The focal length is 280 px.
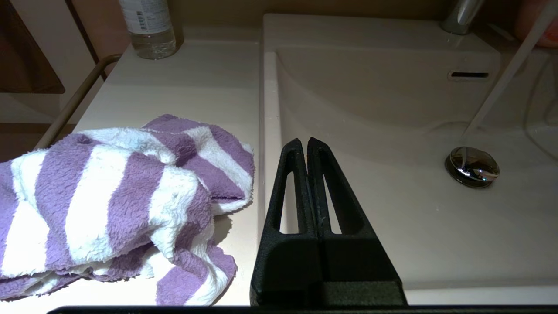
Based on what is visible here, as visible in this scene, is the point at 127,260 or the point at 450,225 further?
the point at 450,225

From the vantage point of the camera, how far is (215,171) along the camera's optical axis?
26.5 cm

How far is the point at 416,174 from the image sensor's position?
1.235ft

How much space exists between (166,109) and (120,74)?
116 mm

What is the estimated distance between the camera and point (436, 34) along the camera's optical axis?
43.7cm

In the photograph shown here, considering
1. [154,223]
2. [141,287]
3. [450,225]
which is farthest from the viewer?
[450,225]

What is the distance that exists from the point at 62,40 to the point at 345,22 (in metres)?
0.48

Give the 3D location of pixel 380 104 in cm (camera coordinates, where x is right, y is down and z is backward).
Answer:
(15.5, -8.8, -43.7)

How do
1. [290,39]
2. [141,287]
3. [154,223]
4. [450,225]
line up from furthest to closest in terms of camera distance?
[290,39] → [450,225] → [141,287] → [154,223]

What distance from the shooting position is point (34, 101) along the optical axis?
57.1 cm

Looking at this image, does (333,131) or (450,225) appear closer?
(450,225)

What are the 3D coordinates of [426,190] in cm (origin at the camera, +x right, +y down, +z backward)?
(18.6, 3.7, -35.9)

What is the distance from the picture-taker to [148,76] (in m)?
0.41

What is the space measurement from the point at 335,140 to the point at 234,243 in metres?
0.22

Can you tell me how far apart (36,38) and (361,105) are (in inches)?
22.09

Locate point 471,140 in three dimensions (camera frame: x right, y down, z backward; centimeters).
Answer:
(29.2, -3.1, -42.9)

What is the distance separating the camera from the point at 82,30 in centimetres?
48.1

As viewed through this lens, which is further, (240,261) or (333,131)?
(333,131)

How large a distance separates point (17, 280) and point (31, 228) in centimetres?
3.8

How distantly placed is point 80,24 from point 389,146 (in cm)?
53.8

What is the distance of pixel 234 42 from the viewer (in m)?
0.50

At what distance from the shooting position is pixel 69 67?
20.82 inches

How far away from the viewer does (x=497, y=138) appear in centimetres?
43.5
